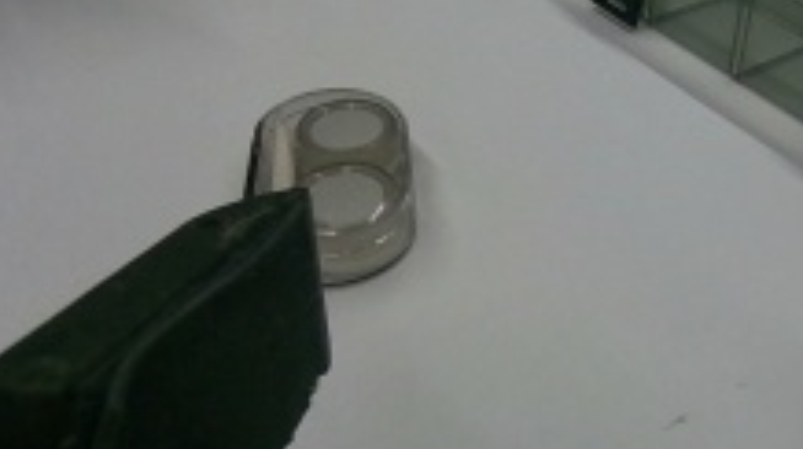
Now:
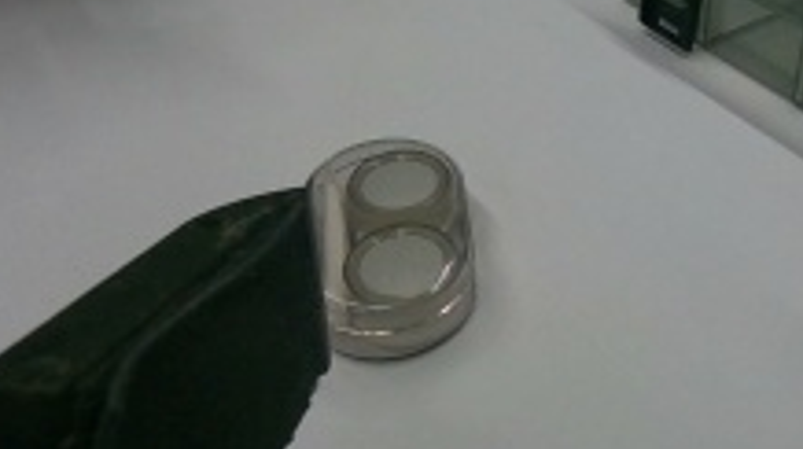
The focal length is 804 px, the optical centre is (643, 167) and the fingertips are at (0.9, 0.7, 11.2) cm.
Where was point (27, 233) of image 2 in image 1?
out of view
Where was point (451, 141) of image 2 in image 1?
[398, 95]
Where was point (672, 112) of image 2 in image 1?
[612, 79]
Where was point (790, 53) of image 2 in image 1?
[729, 29]
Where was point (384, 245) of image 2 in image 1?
[329, 180]
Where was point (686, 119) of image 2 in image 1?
[626, 86]
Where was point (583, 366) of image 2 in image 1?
[513, 298]
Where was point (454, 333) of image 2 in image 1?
[392, 264]
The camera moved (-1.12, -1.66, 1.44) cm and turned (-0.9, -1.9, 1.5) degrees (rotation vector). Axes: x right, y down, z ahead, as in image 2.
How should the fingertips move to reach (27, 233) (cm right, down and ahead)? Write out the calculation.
In image 1: out of view, so can't triangulate
Depth by eye ≈ 21.3 cm
Right of the camera ≈ -16.5 cm
Down from the camera ≈ 1.8 cm
From the fingertips = (right, down, depth) − fingertips = (-16.5, 1.8, 21.3) − (0.9, 0.7, 11.2) = (-17.4, 1.1, 10.1) cm
Between the fingers? no
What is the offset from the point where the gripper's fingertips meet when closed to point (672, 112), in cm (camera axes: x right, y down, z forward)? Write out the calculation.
In image 1: (612, 79)
Lens distortion: small
Corrected for the turn = (612, 79) rotated by (0.9, 1.9, -1.5) degrees = (636, 67)
Parallax in y = 67 − 112 = -45 px
Pixels from centre = 67 − 167 = -100 px
Depth = (focal length × move down − pixels from centre × move ahead) ÷ parallax = (804 × (-1.66) − (-100) × 1.44) ÷ (-45) = (-1334.64 − (-144)) ÷ (-45) = -1190.64 ÷ (-45) = 26.5 cm
Right of the camera = (x − centre x) × depth ÷ focal length = (672 − 643) × 26.5 ÷ 804 = 1.0 cm
Down from the camera = (y − centre y) × depth ÷ focal length = (112 − 167) × 26.5 ÷ 804 = -1.8 cm
From the fingertips = (right, down, depth) − fingertips = (1.0, -1.8, 26.5) − (0.9, 0.7, 11.2) = (0.1, -2.5, 15.3) cm
Between the fingers? no
